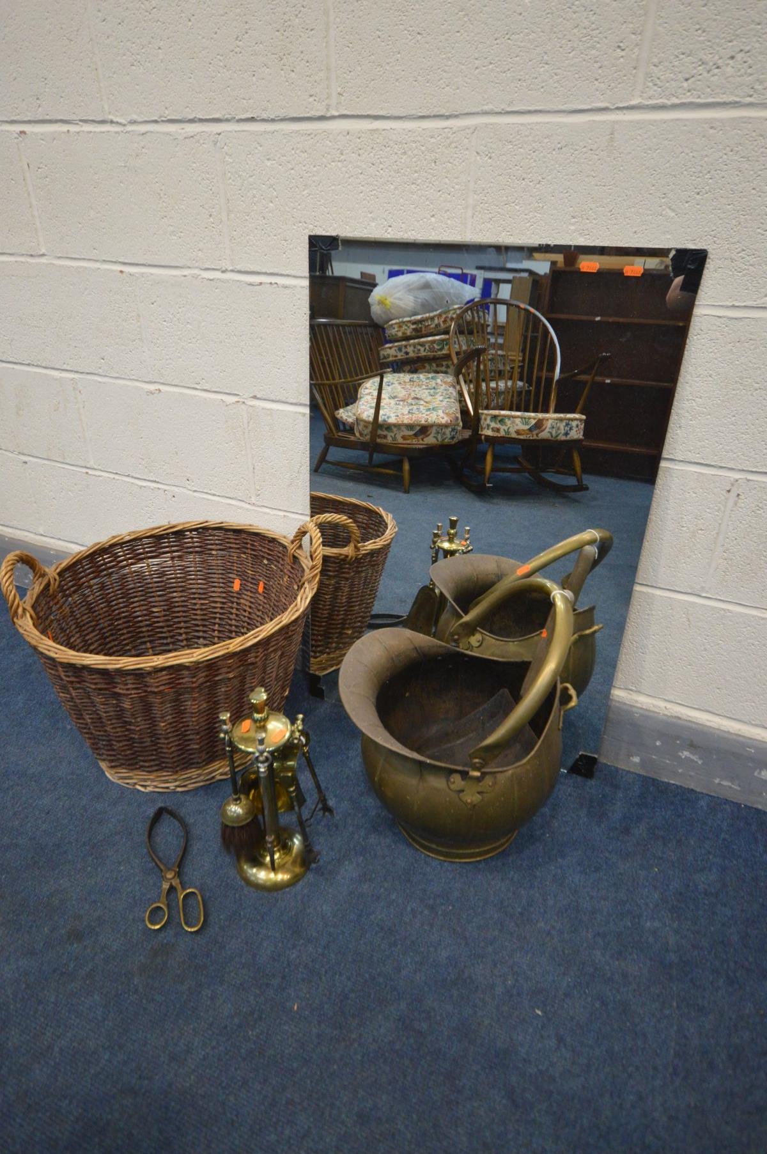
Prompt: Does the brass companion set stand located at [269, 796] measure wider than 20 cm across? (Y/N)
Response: N

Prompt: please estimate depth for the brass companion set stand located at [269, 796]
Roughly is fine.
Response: 98 cm

